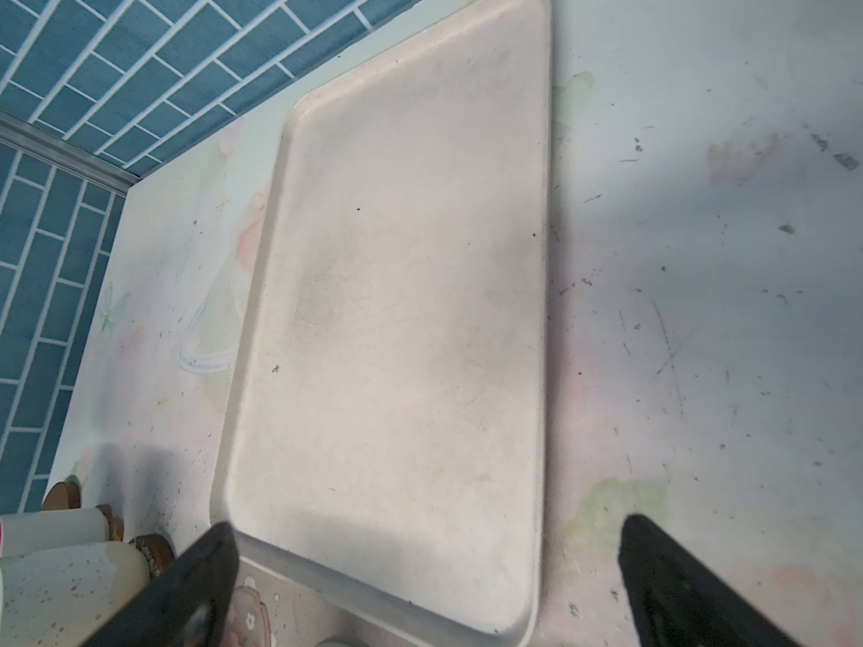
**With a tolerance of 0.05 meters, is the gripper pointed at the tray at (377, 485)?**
no

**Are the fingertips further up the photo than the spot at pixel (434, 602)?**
yes

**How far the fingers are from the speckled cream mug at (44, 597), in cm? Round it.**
35 centimeters

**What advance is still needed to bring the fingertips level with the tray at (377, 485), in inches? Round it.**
4 inches

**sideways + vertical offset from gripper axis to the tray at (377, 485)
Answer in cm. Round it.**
left 3 centimeters and down 11 centimeters

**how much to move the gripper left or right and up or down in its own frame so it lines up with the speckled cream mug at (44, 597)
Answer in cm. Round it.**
left 27 centimeters and down 20 centimeters

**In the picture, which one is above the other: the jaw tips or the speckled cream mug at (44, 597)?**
the jaw tips

